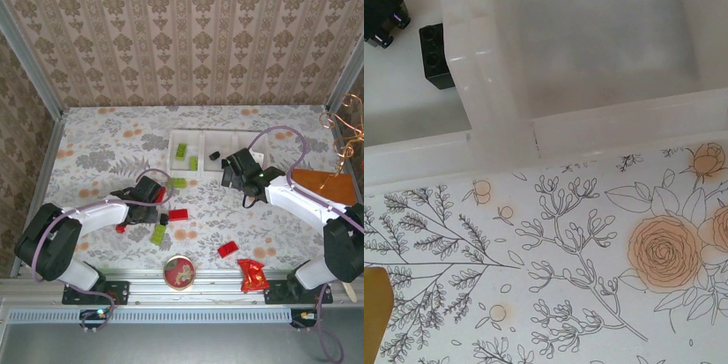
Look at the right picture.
which direction should the robot hand go, and how much, to face the white three-compartment tray at pixel (609, 117) straight on
Measure in cm. Answer: 2.2 to the right; 2.0 up
Would the hand remain short of the white three-compartment tray at pixel (609, 117) following a 4 cm forward move along its axis? Answer: yes
